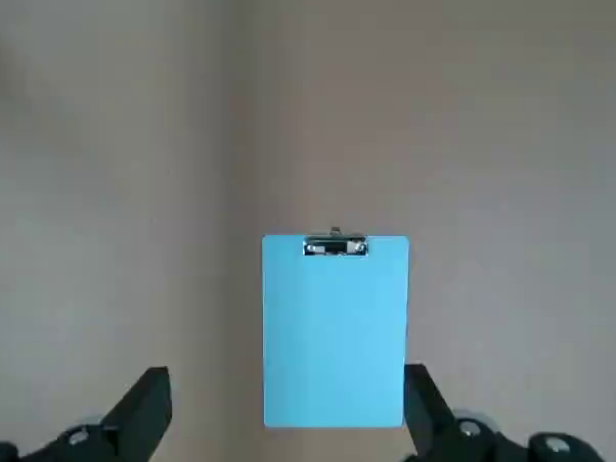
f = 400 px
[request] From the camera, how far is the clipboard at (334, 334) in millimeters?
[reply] 616
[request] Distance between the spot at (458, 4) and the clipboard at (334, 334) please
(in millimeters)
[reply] 527
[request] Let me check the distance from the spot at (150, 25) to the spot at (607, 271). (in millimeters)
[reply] 781
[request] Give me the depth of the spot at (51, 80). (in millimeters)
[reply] 579
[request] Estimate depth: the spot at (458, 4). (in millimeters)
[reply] 570
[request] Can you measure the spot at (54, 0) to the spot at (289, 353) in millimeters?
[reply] 623
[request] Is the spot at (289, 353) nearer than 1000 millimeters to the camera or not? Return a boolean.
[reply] true
